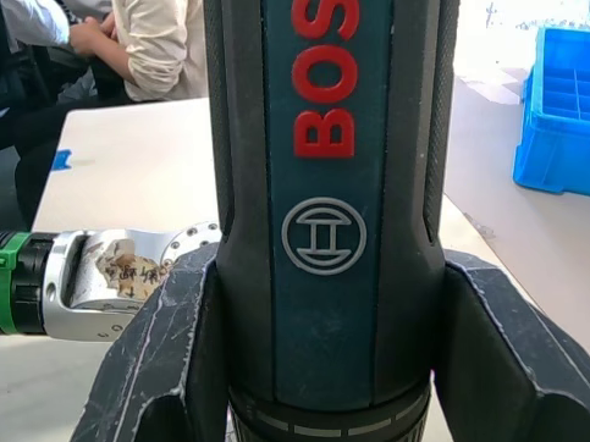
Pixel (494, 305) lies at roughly 0.068 metres from the camera.
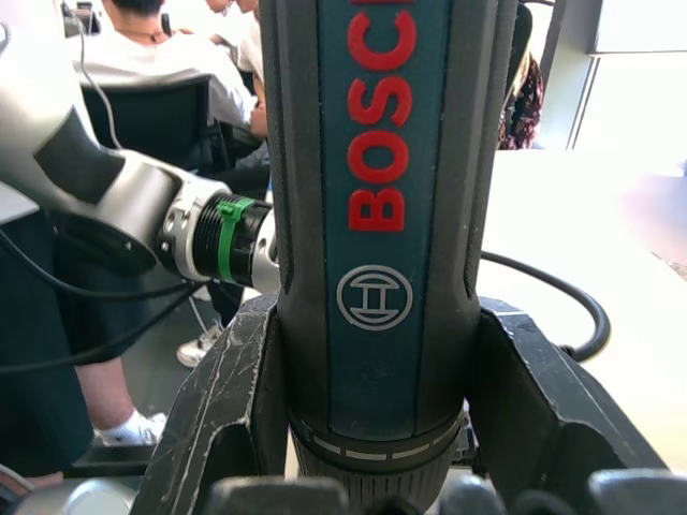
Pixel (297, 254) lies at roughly 0.068 metres from the camera.
